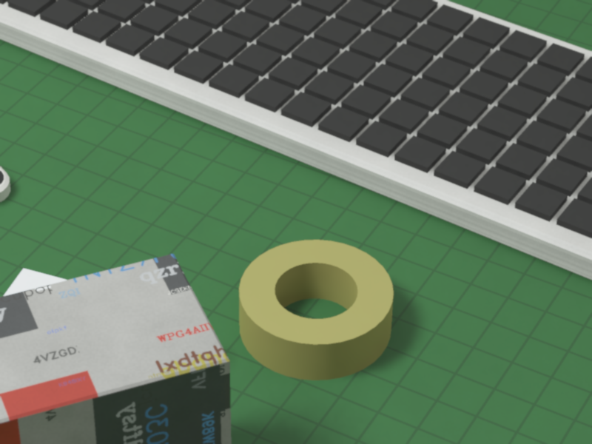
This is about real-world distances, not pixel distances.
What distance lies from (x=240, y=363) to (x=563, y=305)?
132mm

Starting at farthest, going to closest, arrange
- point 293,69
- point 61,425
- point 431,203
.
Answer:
1. point 293,69
2. point 431,203
3. point 61,425

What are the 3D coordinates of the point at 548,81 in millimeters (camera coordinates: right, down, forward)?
(112, -62, 818)

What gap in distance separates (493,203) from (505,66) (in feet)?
0.304

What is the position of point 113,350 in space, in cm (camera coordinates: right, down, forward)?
(-5.8, 4.1, 58.6)

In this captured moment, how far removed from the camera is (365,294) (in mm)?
708

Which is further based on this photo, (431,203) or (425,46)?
(425,46)

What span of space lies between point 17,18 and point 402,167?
205 millimetres

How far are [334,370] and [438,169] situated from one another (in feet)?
0.381

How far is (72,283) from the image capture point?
61.0 cm

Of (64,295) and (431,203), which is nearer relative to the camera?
(64,295)

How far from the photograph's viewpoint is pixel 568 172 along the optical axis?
0.769 metres

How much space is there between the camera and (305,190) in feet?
2.576

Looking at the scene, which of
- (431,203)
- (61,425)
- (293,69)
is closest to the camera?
(61,425)

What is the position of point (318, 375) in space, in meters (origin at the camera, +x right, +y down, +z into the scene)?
(0.009, 0.058, 0.697)

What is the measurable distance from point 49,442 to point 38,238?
196 mm

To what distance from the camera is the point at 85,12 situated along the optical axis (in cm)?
85.6

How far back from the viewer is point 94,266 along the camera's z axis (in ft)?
2.450

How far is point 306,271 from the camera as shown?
72.4cm

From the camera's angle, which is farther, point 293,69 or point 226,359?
point 293,69

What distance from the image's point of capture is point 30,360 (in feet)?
1.909

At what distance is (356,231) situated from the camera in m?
0.765

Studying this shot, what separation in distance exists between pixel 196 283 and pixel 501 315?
0.122m
